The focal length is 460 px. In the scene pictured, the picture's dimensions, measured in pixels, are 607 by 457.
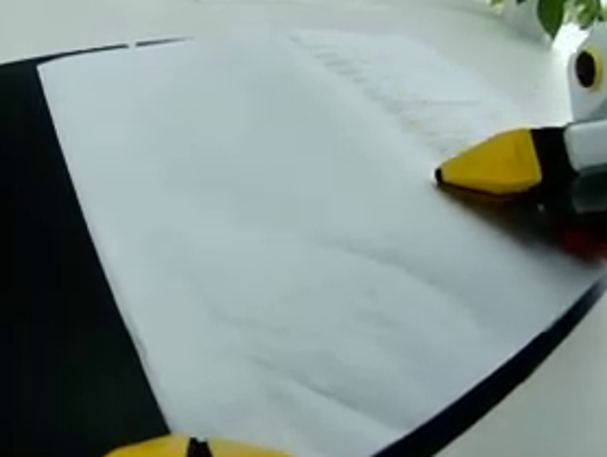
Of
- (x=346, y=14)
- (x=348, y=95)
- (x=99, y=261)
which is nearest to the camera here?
(x=99, y=261)

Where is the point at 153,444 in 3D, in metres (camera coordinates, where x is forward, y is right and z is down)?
(0.100, -0.035, 0.054)

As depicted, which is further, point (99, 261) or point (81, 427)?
point (99, 261)

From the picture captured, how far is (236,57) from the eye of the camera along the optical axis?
0.308m

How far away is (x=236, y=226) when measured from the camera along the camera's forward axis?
18.7 cm

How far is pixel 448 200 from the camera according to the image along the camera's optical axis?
0.233m

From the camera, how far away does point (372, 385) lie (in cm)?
14.7

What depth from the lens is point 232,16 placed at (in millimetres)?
401

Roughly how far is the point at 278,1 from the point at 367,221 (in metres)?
0.377

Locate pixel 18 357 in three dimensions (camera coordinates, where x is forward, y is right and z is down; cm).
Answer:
(12.1, -8.8, 4.2)

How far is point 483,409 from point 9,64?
0.340 meters

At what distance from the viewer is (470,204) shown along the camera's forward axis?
23.6 cm

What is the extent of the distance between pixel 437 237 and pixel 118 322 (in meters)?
0.144

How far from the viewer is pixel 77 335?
13.4 cm

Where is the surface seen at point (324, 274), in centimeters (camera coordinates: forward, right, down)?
(17.7, 0.8, 1.7)

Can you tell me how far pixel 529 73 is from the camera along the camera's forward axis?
54.3cm

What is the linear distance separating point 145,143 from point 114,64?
0.323 ft

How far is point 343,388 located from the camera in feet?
0.471

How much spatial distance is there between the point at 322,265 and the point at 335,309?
2.1 centimetres

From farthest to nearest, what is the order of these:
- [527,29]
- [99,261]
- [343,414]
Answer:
[527,29] → [99,261] → [343,414]

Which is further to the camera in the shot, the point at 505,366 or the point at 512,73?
the point at 512,73

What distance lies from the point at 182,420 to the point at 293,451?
3.4cm

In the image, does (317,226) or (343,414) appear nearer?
(343,414)
